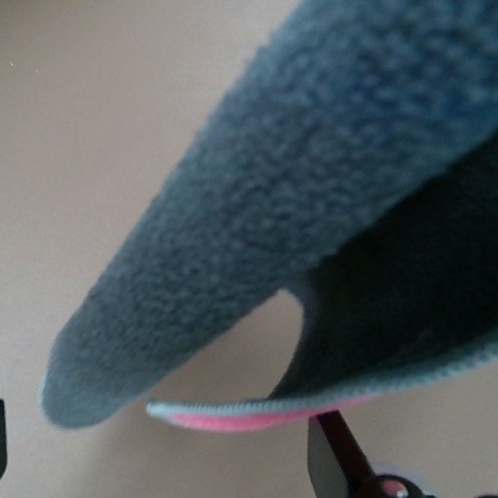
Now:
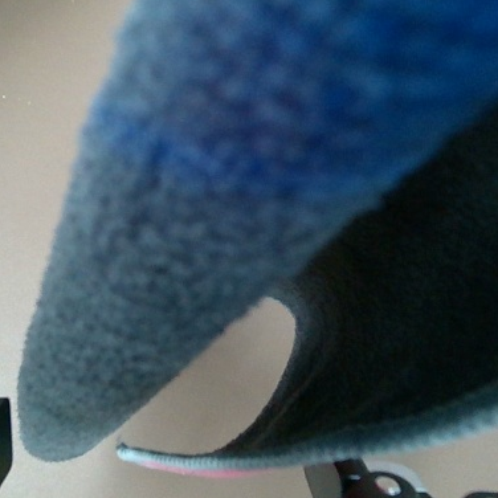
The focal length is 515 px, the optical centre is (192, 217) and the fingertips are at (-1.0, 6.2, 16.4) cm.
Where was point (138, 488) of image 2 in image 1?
[136, 457]
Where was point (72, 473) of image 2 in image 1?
[77, 442]
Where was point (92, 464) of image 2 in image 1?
[105, 430]
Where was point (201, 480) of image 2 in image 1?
[216, 436]
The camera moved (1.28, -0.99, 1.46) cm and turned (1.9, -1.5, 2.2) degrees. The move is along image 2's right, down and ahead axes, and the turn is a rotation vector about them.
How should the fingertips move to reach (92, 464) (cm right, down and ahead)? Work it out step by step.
In image 1: (105, 430)
Lens distortion: too large to triangulate
Depth: about 37.0 cm
Right of the camera: about -7.3 cm
Down from the camera: about 17.9 cm
From the fingertips = (right, down, depth) - fingertips = (-7.3, 17.9, 37.0) - (-1.0, 6.2, 16.4) = (-6.3, 11.7, 20.6) cm
Between the fingers? no
